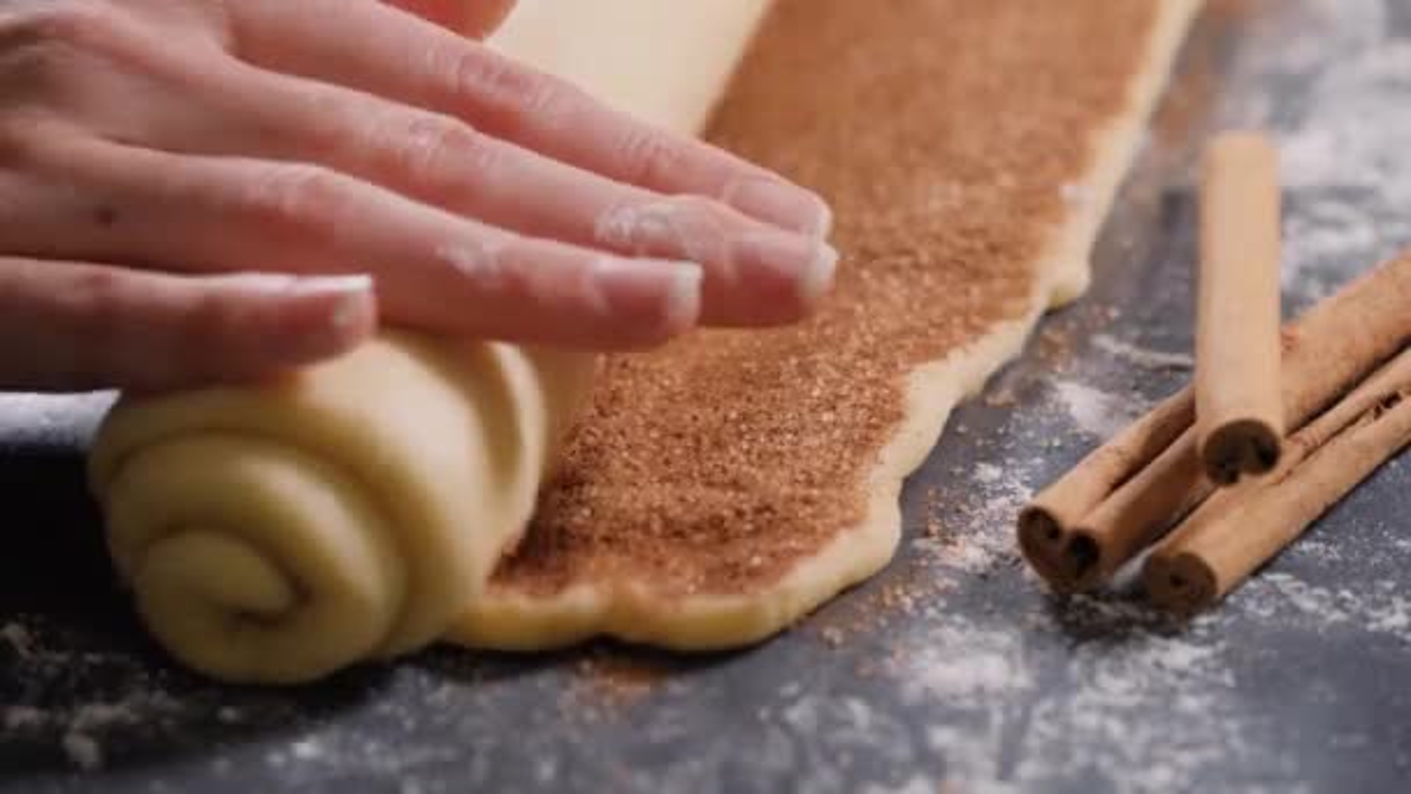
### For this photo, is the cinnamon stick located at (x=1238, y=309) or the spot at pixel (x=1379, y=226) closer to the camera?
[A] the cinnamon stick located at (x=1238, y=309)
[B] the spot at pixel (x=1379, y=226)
A

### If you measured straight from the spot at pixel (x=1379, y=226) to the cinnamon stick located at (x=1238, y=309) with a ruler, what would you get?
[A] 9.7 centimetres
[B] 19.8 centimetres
A

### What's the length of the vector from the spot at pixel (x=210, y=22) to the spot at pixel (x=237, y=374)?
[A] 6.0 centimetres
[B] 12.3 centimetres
A

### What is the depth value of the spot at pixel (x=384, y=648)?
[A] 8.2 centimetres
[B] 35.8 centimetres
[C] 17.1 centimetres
B

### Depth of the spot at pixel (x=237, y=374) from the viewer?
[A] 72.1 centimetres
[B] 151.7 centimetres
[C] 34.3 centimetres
C

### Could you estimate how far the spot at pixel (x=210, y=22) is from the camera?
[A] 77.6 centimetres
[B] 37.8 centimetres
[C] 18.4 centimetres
B

